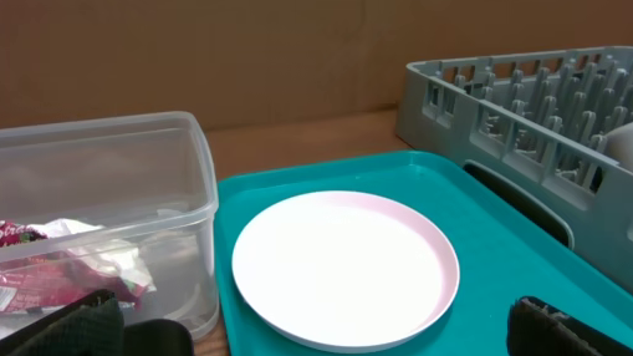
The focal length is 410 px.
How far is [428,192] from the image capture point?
0.467 m

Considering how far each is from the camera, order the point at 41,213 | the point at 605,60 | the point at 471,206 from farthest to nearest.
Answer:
the point at 605,60 → the point at 471,206 → the point at 41,213

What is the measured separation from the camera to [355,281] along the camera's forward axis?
1.107 ft

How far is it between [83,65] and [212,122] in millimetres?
179

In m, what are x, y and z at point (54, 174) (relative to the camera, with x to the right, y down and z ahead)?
(-0.243, -0.003, 0.371)

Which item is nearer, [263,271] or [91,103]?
[263,271]

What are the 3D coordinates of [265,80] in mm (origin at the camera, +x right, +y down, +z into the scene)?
(-76, -145, 598)

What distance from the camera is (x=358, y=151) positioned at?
22.07 inches

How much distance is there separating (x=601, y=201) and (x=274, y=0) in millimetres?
450

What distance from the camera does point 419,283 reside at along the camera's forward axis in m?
0.336

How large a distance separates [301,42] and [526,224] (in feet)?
1.268

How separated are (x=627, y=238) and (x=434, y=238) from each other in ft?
0.494

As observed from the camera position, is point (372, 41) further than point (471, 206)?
Yes

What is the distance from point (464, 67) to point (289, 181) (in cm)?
34.4

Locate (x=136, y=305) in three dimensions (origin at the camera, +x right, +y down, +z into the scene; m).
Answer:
(-0.116, 0.082, 0.260)

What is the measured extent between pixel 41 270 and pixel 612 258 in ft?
1.382

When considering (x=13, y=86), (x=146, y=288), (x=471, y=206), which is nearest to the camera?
(x=146, y=288)

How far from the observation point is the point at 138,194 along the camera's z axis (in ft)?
1.342

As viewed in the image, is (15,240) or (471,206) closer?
(15,240)

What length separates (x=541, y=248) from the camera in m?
0.379

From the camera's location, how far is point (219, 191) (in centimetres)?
44.3

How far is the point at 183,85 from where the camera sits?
562mm

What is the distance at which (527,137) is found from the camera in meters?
0.421
